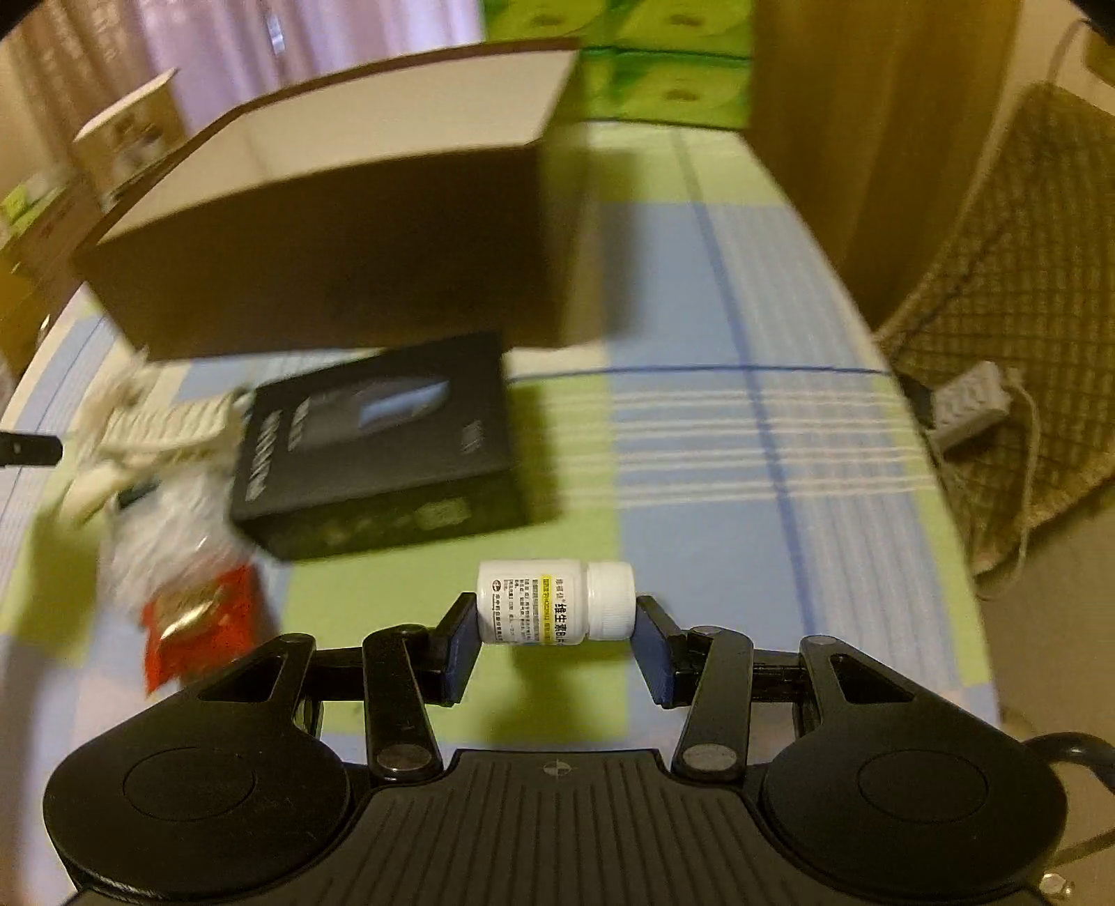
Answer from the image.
- How wide is the small white pill bottle, so I know how far to open the claw? (in cm)
- 2.3 centimetres.
- If I'm looking through this camera, how far away is the small white pill bottle? (in cm)
- 13.3 centimetres.
- How long is it, the small white pill bottle? (in cm)
- 4.1 centimetres.
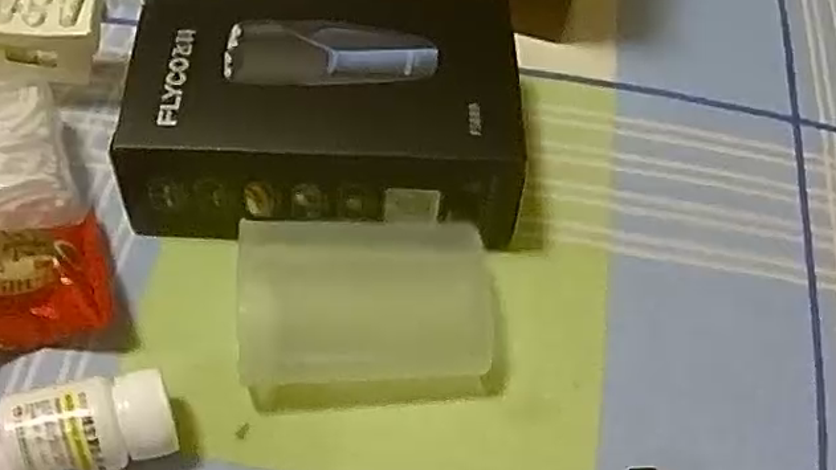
- How wide is the frosted plastic cup, so I know how far to open the claw? (in cm)
- 5.1 centimetres.
- If I'm looking through this camera, how far away is the frosted plastic cup? (in cm)
- 28.9 centimetres.
- How long is it, the frosted plastic cup? (in cm)
- 7.5 centimetres.
